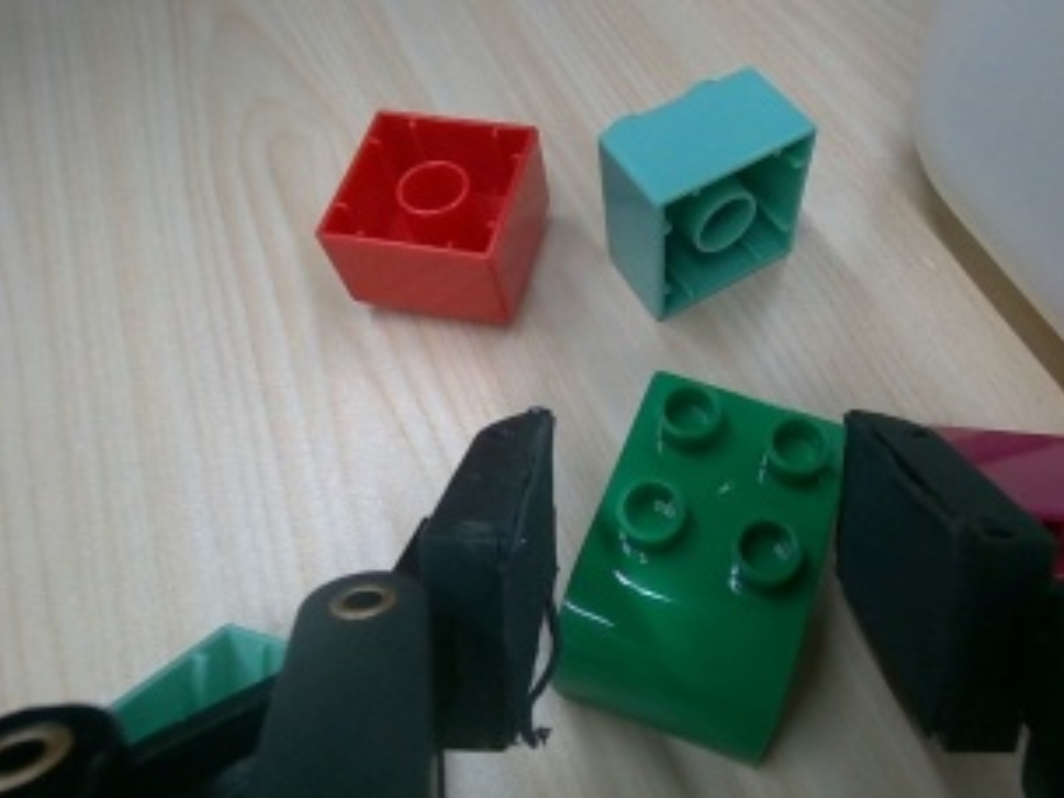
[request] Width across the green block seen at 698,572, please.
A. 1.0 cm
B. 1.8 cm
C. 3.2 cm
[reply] C
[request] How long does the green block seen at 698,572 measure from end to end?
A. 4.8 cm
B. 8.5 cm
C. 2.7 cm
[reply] A
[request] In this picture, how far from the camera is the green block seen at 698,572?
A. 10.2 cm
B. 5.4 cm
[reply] A
